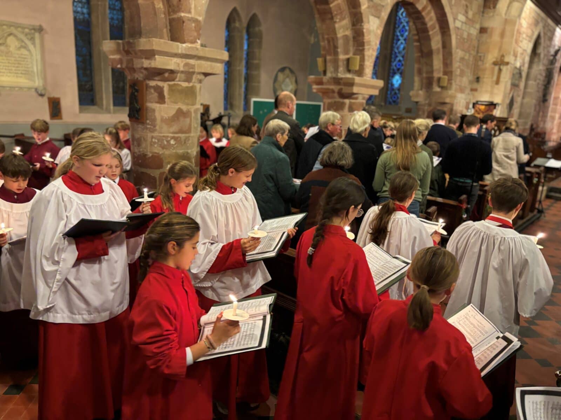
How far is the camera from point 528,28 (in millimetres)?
14586

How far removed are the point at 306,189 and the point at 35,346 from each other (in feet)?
8.28

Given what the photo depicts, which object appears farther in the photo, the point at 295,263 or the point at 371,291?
the point at 295,263

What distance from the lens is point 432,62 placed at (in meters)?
11.1

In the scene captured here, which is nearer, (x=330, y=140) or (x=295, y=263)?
(x=295, y=263)

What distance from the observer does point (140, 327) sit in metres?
1.78

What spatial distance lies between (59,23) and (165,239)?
9529mm

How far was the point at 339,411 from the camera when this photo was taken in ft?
7.83

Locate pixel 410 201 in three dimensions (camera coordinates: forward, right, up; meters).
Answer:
(3.04, 0.94, 0.06)

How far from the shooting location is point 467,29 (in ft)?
39.0

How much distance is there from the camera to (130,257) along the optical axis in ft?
9.64

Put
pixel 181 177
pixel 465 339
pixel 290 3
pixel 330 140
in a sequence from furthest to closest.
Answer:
1. pixel 290 3
2. pixel 330 140
3. pixel 181 177
4. pixel 465 339

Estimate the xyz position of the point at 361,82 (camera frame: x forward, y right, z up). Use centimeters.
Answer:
(792, 153, 241)

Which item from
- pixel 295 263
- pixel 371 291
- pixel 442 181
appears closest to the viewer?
pixel 371 291

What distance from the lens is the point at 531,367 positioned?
12.4ft

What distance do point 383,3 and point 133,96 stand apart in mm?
5714

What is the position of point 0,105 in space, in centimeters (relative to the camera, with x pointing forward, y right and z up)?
(857, -571, 213)

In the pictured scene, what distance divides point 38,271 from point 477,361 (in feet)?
7.64

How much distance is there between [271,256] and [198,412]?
2.84ft

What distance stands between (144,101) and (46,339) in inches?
127

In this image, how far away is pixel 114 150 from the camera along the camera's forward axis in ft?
10.9

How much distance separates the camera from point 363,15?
7.77 metres
